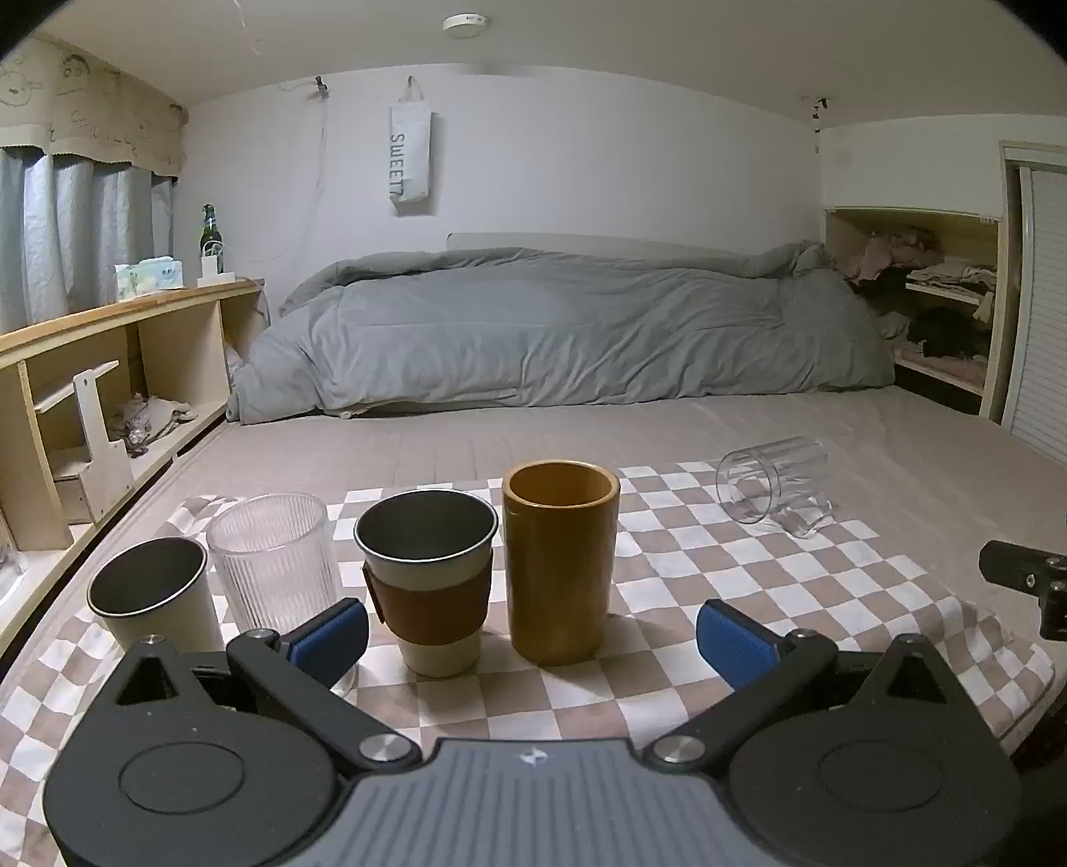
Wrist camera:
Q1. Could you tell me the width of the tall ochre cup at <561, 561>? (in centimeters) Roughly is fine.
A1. 7

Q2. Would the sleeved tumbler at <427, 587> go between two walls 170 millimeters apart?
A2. Yes

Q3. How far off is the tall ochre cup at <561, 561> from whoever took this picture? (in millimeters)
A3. 283

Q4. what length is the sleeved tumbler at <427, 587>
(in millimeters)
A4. 115

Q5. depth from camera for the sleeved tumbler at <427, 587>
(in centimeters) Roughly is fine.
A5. 26

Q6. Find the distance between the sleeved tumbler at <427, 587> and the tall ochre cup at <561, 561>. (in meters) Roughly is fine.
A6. 0.08

